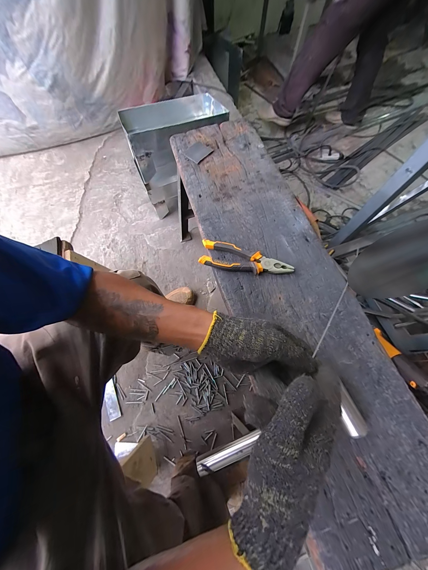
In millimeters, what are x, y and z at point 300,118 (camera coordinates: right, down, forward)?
(673, -1288, 1572)

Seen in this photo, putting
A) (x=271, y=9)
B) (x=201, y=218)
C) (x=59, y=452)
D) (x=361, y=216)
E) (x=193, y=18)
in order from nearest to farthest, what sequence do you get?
(x=59, y=452) < (x=201, y=218) < (x=361, y=216) < (x=193, y=18) < (x=271, y=9)

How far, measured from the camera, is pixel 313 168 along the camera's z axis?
56.20 inches

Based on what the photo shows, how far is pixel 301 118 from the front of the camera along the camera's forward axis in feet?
5.145

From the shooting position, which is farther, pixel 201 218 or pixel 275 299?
pixel 201 218

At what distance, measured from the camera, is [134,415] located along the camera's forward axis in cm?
69.7

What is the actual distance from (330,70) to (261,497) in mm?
2441

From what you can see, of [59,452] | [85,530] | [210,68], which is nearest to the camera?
[85,530]

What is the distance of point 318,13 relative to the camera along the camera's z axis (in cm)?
135.8

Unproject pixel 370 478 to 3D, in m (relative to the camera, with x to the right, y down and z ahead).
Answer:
(0.238, 0.295, 0.309)

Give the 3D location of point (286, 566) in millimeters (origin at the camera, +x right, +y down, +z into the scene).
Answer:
(55, 215, 155)

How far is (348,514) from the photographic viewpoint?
0.966 feet

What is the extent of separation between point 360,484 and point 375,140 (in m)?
2.069

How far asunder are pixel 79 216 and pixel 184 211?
1.934ft

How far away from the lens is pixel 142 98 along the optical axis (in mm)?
1163

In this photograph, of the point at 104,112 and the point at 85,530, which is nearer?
the point at 85,530

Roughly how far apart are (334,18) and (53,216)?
170.8cm

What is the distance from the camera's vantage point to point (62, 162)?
3.690ft

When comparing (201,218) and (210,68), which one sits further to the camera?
(210,68)

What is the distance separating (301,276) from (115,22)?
1259 millimetres

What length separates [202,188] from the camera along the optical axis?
20.35 inches

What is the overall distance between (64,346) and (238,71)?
2038 mm

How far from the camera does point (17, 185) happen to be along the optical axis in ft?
3.610
